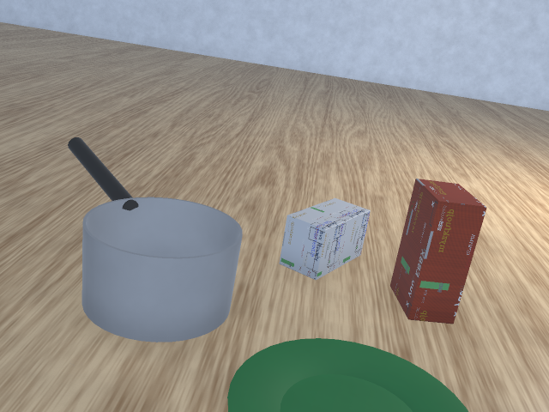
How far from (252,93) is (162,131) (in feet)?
2.810

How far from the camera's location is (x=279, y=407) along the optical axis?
50.8cm

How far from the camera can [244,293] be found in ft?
2.310

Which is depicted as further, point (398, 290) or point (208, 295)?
point (398, 290)

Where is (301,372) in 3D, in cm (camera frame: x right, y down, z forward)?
(2.6, 16.2, 55.7)

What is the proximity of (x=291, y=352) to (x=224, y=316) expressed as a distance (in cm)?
9.3

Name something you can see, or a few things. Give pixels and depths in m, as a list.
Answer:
- box [436, 250]: 0.671 m
- pot [154, 282]: 0.555 m

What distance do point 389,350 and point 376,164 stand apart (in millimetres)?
847

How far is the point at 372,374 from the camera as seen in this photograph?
1.871ft

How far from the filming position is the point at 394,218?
1.055m

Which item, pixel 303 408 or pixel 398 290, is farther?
pixel 398 290

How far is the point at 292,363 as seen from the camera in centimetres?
56.3

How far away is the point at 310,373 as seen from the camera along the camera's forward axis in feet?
1.838

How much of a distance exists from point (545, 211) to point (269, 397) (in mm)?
959

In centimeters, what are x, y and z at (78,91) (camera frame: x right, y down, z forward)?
(-59.3, -34.7, 174.0)

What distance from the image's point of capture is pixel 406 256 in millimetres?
733

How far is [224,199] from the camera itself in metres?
1.015

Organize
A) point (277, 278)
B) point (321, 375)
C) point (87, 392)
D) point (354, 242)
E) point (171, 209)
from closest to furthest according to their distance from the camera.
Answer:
point (87, 392)
point (321, 375)
point (171, 209)
point (277, 278)
point (354, 242)
